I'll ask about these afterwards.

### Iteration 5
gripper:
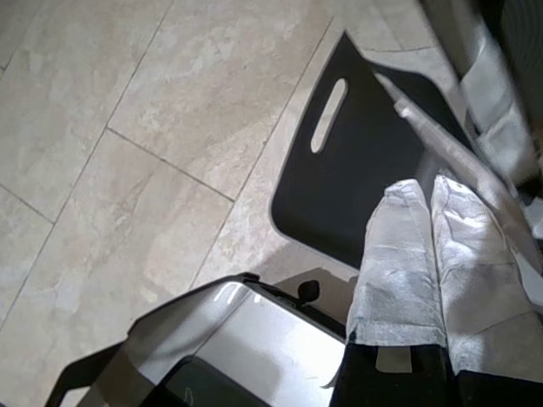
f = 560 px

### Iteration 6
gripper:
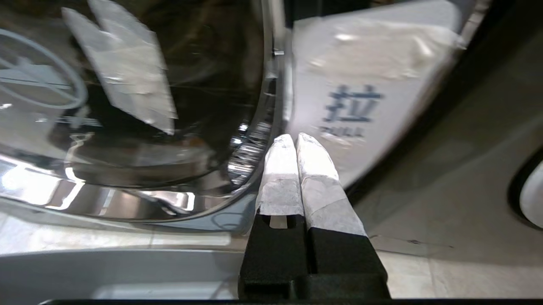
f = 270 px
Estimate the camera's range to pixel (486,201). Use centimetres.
35.3 cm

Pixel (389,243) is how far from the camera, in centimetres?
58.5 cm

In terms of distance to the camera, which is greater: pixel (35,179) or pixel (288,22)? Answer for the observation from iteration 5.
pixel (35,179)

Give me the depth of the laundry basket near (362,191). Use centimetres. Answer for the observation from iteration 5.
64.8 cm

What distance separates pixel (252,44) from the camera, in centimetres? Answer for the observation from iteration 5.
100.5 cm

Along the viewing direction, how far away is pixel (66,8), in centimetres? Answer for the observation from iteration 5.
129.0 cm

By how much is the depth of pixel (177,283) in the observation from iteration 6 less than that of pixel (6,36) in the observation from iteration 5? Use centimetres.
80.1 cm

